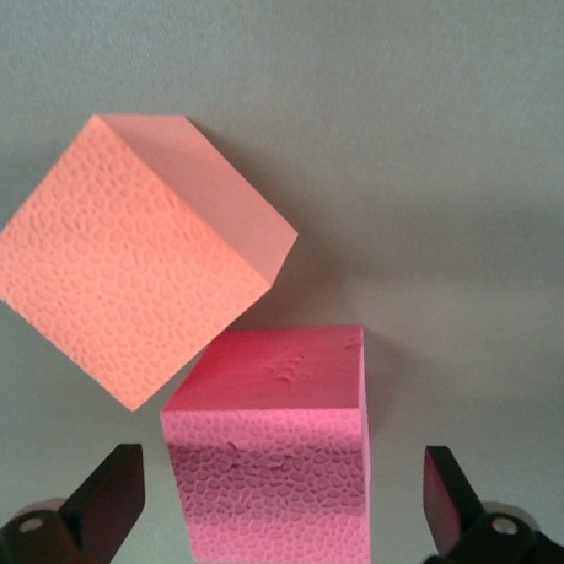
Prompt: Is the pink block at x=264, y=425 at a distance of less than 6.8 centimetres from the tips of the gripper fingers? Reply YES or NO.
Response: YES

